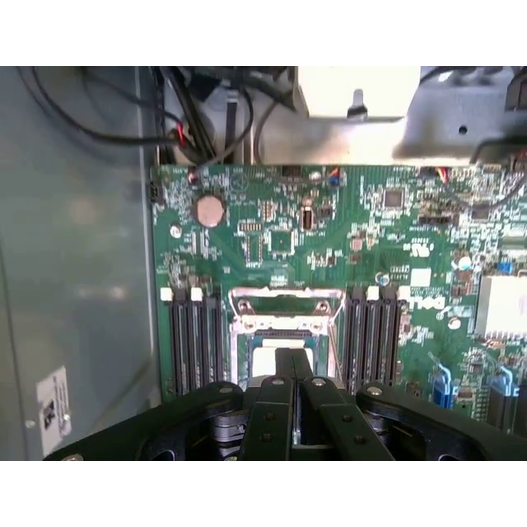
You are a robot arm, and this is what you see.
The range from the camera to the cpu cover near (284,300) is 9.0 inches.
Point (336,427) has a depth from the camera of 3.1 inches.
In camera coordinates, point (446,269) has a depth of 8.6 inches.
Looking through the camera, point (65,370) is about 5.3 inches away.
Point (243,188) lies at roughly 8.5 inches from the camera.
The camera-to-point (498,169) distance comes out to 8.1 inches.
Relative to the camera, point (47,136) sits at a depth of 4.7 inches.
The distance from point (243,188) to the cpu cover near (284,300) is 3.2 inches.
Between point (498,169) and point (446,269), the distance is 2.8 inches.
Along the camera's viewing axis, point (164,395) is 9.6 inches out.
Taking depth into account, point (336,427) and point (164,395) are 7.8 inches apart.
